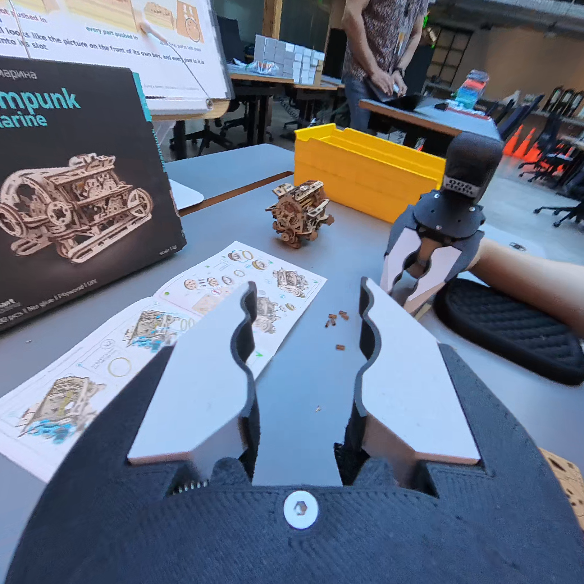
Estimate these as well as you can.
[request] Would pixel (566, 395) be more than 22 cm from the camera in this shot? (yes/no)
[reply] Yes
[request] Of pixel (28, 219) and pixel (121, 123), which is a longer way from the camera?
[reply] Pixel (121, 123)
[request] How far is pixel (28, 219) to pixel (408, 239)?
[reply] 34.3 cm
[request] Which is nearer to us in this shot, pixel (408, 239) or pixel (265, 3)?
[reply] Pixel (408, 239)
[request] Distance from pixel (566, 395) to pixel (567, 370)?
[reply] 2.7 cm
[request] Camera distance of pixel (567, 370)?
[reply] 29.7 cm
